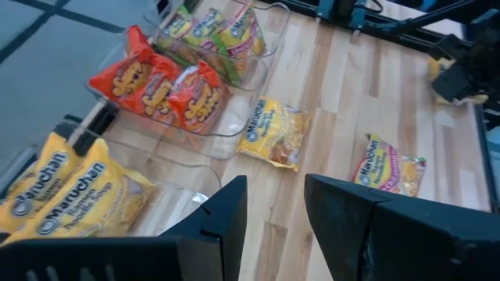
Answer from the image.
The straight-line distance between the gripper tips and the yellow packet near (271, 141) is 334 mm.
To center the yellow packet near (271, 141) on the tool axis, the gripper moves 22 mm to the right and 93 mm down.
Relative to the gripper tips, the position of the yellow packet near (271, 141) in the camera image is higher.
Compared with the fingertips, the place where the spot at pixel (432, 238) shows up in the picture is lower.
